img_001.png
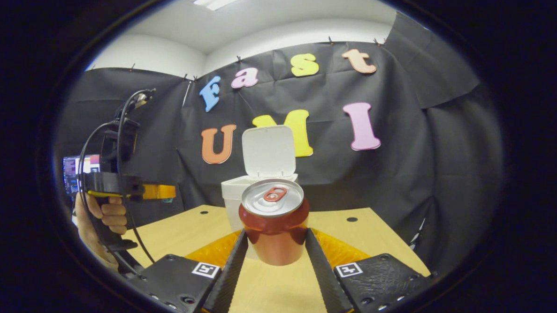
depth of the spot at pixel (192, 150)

1.048 metres

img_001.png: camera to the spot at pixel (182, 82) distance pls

1.064 metres

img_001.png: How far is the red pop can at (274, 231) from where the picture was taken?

0.095 metres

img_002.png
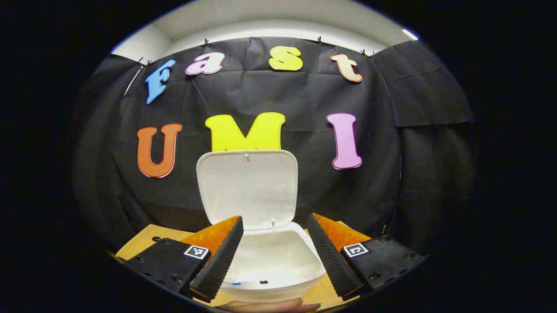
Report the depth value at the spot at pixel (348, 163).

0.566 metres

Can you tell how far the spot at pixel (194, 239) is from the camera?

0.078 metres

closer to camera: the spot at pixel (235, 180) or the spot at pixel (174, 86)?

the spot at pixel (235, 180)

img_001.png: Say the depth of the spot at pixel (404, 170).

0.602 metres

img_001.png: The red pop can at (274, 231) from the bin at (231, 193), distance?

0.300 metres

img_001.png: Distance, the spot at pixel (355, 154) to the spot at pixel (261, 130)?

0.504 metres

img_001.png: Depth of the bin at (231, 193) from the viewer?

0.367 metres

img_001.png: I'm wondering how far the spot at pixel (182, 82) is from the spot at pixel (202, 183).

1.119 metres

